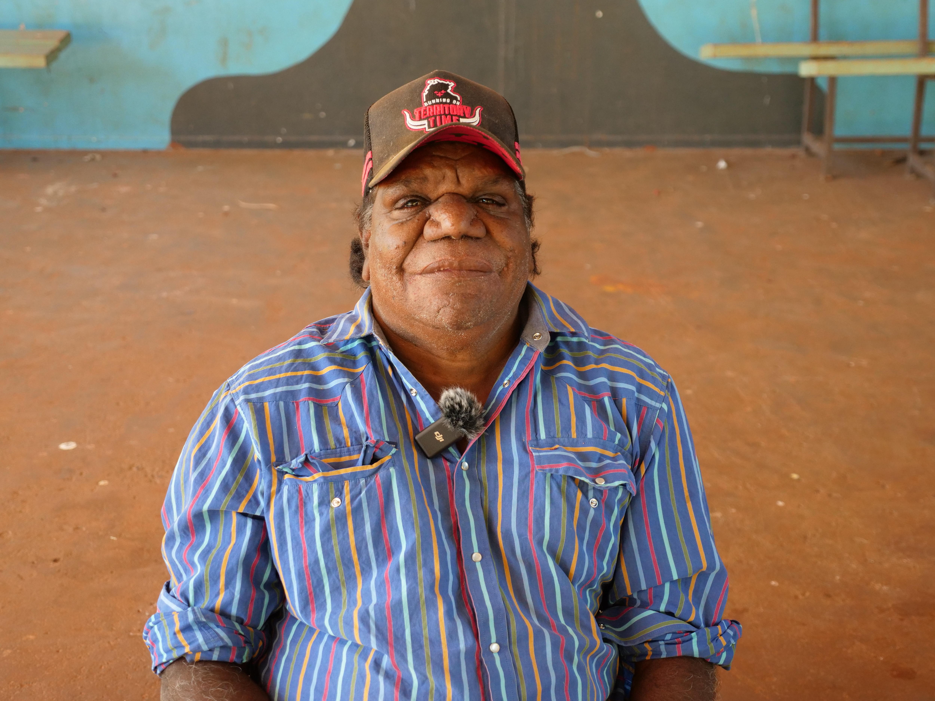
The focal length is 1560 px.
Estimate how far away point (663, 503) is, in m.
1.700
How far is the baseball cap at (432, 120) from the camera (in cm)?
163.3
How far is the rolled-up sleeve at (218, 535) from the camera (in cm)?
177.5
